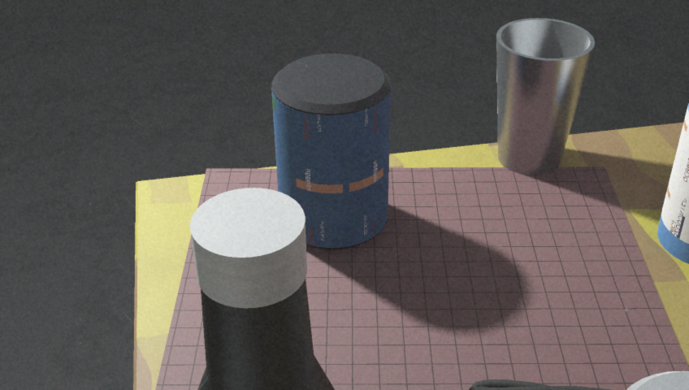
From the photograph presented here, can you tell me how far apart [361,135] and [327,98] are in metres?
0.030

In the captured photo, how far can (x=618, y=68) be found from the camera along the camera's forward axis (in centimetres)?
233.7

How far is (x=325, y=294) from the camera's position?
21.77 inches

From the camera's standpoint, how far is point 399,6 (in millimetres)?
2673

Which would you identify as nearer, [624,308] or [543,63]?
[624,308]

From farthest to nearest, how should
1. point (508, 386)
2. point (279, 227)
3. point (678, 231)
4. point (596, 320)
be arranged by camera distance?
point (678, 231) > point (596, 320) > point (508, 386) > point (279, 227)

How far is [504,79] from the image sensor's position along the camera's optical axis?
621 millimetres

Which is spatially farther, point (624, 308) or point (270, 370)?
point (624, 308)

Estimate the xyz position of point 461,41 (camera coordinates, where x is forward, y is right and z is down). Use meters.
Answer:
(2.473, 0.323, -0.424)

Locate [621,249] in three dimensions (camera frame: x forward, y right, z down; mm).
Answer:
(587, 182, 36)

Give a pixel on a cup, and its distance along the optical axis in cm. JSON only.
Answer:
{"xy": [538, 90], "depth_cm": 60.8}

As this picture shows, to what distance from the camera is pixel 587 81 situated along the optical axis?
2.281m

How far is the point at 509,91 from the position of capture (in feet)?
2.040

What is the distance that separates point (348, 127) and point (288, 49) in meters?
1.955

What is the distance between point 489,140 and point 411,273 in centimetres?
152.4

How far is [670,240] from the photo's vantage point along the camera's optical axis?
580 mm

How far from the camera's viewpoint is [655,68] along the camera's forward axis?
2.335 meters

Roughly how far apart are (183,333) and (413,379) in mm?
138
